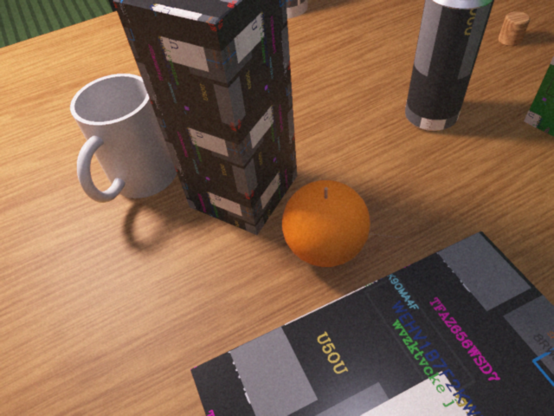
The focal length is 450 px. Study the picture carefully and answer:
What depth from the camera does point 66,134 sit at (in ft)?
1.612

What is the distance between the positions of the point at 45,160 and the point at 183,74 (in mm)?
267

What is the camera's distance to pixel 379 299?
31.7 centimetres

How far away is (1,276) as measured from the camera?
382mm

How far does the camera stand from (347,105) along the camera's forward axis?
485 millimetres

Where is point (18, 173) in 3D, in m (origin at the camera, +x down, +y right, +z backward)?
(-0.035, -0.266, -0.459)

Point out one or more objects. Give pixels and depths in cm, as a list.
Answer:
- cylinder [513,29]: 51.1 cm
- mug [121,139]: 36.8 cm

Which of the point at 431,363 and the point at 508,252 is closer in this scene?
the point at 431,363

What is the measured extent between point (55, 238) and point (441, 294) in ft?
1.079

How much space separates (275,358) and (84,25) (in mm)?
568

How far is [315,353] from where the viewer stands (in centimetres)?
29.7

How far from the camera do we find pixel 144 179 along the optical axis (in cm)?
40.8

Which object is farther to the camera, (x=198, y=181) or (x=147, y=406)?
(x=198, y=181)

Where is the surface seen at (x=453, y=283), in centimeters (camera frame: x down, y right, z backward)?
(5.4, 12.7, -32.1)

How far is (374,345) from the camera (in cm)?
29.7

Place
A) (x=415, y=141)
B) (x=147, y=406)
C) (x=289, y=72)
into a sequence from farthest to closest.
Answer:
(x=415, y=141) → (x=289, y=72) → (x=147, y=406)

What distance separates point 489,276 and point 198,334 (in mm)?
217

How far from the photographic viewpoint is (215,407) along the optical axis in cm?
28.1
